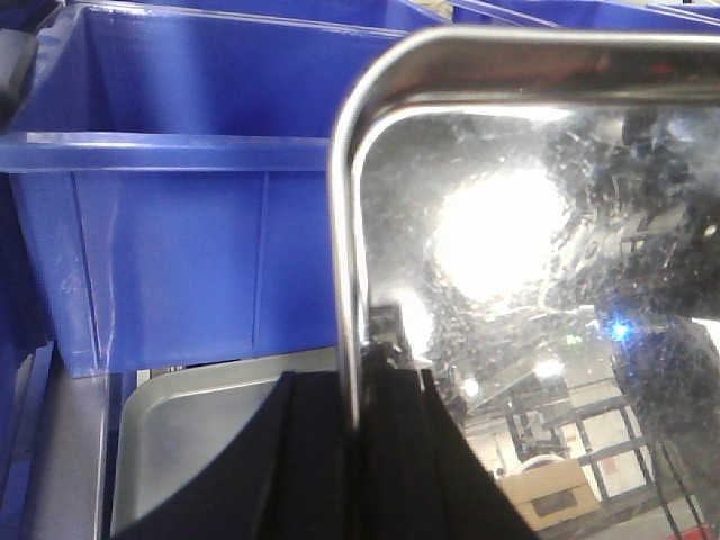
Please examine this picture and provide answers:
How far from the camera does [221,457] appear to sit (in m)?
0.086

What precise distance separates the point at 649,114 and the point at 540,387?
86mm

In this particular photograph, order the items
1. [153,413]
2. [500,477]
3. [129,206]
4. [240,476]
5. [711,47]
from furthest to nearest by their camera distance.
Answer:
[153,413] > [129,206] > [500,477] > [711,47] > [240,476]

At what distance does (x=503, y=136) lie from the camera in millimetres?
149

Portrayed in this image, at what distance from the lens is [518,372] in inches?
6.53

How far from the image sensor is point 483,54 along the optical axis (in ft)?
0.420

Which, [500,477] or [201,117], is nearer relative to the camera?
[500,477]

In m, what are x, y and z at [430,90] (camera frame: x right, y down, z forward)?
(0.021, -0.038, 0.137)

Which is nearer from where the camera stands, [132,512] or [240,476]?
[240,476]

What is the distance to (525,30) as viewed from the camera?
12.8 cm

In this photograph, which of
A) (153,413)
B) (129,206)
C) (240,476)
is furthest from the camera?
(153,413)

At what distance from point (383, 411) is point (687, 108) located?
132 millimetres

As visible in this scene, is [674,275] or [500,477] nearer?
[674,275]

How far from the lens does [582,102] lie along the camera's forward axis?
0.152 meters

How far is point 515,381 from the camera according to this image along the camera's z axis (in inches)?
6.59

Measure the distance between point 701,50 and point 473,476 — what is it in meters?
0.130

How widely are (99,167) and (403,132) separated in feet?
0.628

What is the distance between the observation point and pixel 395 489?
79mm

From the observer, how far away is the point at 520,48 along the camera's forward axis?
0.427ft

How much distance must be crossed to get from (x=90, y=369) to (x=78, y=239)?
0.359ft

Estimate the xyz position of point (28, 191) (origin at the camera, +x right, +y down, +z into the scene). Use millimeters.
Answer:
(-163, -28, 289)

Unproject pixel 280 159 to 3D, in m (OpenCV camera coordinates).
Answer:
(-0.036, -0.047, 0.303)

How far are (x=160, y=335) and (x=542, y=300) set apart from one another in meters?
0.281
